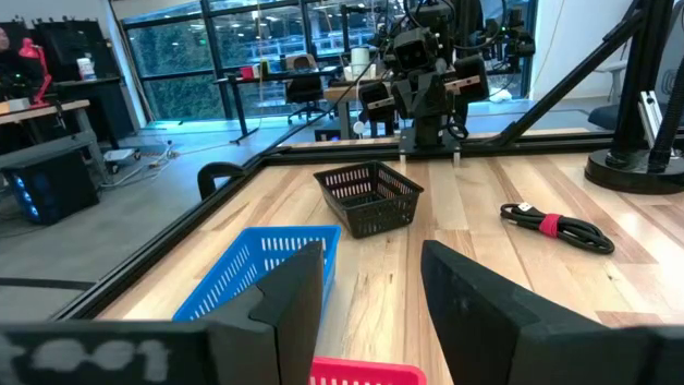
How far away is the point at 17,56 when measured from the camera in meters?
3.079

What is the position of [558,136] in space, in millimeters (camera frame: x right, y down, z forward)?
(464, -119, 750)

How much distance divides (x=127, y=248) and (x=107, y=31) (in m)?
3.513

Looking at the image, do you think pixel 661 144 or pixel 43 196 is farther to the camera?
pixel 43 196

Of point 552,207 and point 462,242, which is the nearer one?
point 462,242

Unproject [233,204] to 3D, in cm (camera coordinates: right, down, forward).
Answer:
(-19.5, 2.2, 63.7)

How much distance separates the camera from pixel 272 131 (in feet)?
14.255

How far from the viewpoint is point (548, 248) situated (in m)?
0.401

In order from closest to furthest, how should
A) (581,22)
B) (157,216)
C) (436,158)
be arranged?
(436,158) → (157,216) → (581,22)

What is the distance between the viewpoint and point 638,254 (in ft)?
1.215

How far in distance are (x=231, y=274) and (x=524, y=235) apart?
13.66 inches

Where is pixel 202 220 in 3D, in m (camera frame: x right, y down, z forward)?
(-0.231, 0.047, 0.582)

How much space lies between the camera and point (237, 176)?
0.724 metres

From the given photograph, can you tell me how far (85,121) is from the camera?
3.326 metres

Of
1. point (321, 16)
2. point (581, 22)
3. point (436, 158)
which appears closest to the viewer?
point (436, 158)

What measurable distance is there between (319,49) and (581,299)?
4360 millimetres

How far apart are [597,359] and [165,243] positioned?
54.1 cm

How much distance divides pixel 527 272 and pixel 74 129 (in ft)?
13.564

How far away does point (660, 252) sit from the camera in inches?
14.56

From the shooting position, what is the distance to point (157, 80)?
15.740ft

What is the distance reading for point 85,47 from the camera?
12.362ft

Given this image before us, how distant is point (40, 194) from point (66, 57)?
167.9 centimetres

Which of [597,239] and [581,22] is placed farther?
[581,22]
